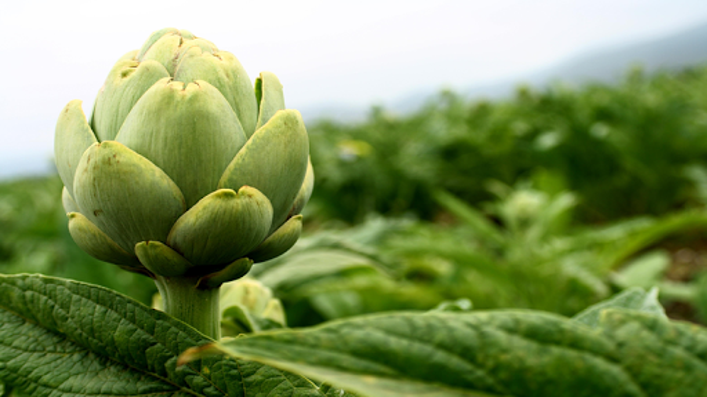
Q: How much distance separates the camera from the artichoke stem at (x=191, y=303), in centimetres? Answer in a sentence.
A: It's roughly 31.9 cm from the lens.
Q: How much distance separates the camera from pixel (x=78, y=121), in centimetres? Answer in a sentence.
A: It's roughly 29.9 cm from the lens.
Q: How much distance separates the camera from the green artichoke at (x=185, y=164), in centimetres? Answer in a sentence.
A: It's roughly 29.0 cm from the lens.
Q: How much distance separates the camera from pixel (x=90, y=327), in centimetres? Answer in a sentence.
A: It's roughly 30.3 cm from the lens.
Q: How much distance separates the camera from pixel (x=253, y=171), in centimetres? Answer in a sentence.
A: It's roughly 29.5 cm from the lens.
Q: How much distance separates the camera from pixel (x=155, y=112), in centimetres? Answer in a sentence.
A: It's roughly 28.5 cm from the lens.
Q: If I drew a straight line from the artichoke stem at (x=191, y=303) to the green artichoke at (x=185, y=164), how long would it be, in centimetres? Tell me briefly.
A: About 6.3 cm.
